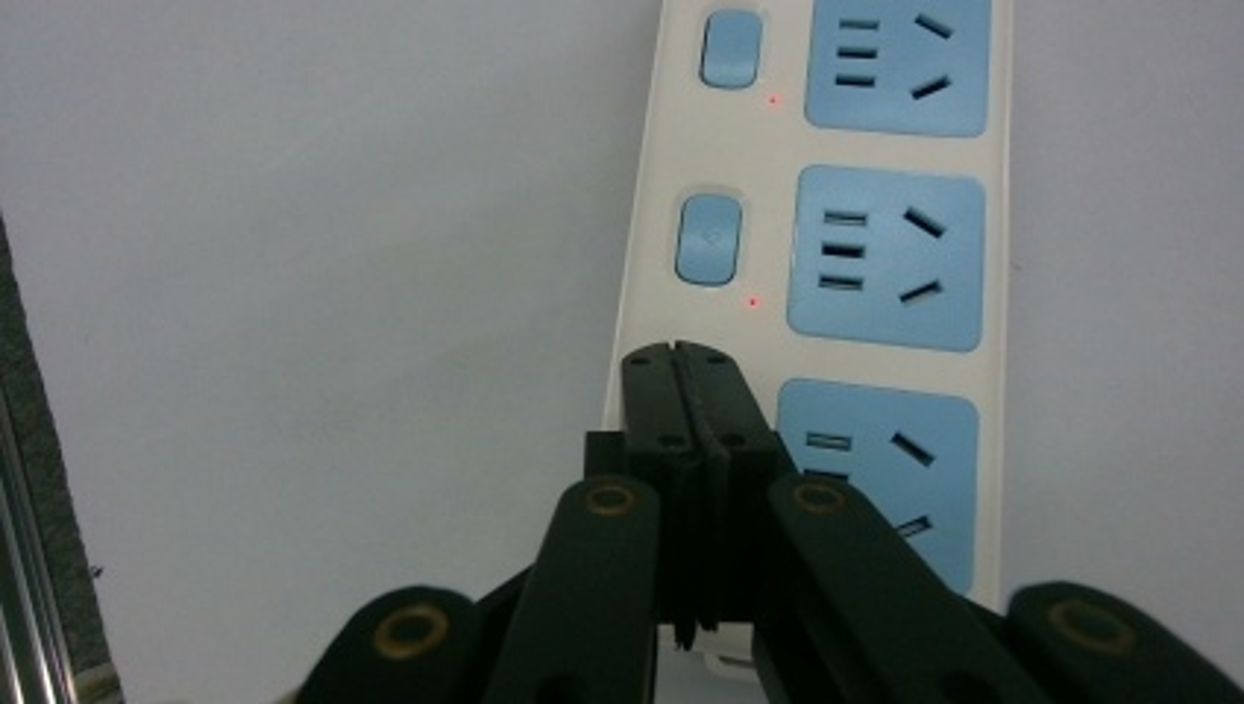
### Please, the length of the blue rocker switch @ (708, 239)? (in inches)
0.7 in.

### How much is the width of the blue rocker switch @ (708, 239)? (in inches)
0.4 in.

